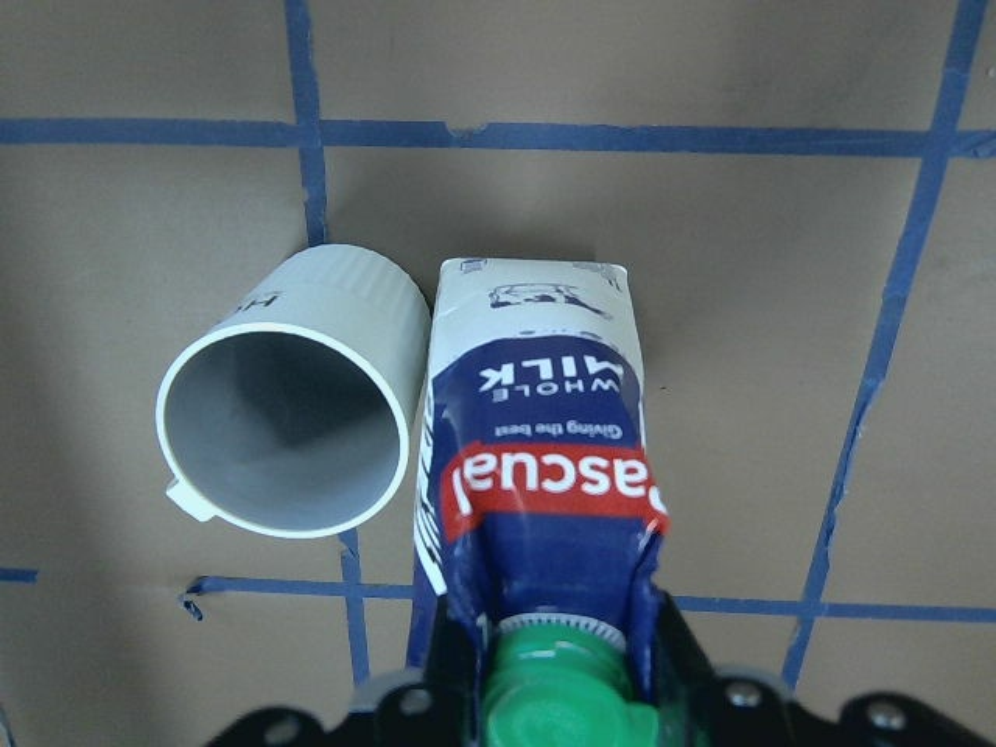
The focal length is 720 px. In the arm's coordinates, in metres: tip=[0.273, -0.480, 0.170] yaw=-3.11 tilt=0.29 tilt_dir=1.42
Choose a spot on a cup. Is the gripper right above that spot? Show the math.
Cup: pixel (285, 411)
Spot straight below the gripper: (554, 634)
Offset right in the picture ≈ -0.114 m
Offset up in the picture ≈ -0.019 m (as if seen from straight overhead; perspective puts the point's pixel above the landing spot)
Picture right, in the arm's axes = (cos(yaw), sin(yaw)) = (cos(-3.11), sin(-3.11)) = (-1.000, -0.032)
Picture up, in the arm's axes = (-sin(yaw), cos(yaw)) = (0.032, -1.000)
Move = offset right × picture right + offset up × picture up = -0.114 × (-1.000, -0.032) + (-0.019) × (0.032, -1.000) = (0.113, 0.023) m
New position = tip + move = (0.273, -0.480) + (0.113, 0.023) = (0.386, -0.457) m
Distance to move = √(0.113² + 0.023²) = 0.115 m
Lined up (within 0.02 m)? 0.115 ≥ 0.02, so no
